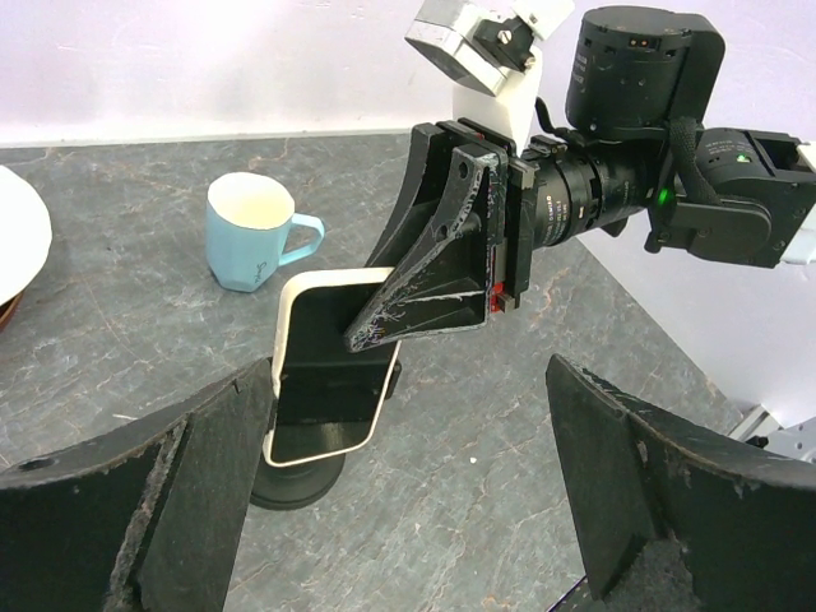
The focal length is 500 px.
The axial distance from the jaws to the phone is 7.5 cm.
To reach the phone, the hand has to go left.
